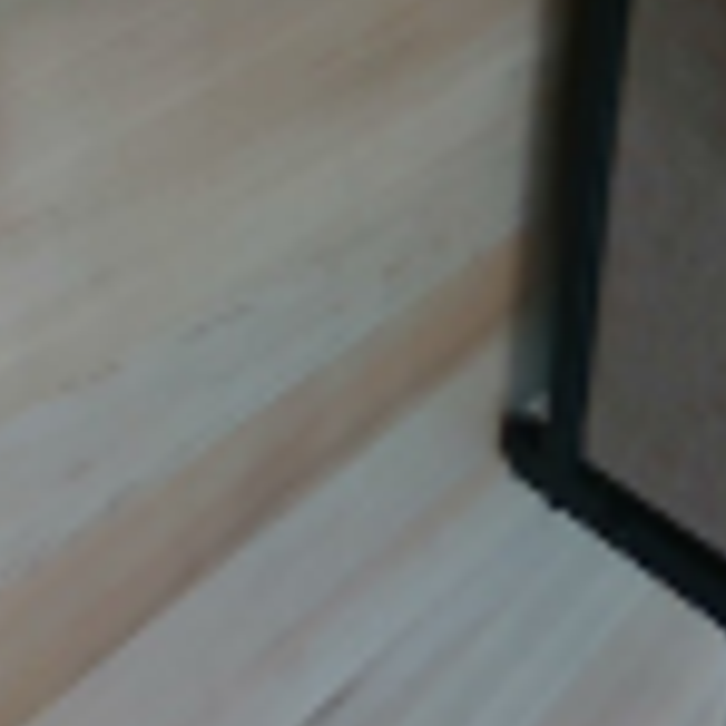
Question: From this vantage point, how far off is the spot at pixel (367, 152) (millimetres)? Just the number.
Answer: 384

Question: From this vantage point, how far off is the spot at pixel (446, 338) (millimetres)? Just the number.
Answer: 447

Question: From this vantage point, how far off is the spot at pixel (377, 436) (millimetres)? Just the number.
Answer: 430

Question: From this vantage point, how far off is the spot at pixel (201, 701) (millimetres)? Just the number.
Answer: 391

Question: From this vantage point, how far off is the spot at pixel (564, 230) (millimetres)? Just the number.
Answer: 450

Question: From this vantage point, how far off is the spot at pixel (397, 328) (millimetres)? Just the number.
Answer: 421

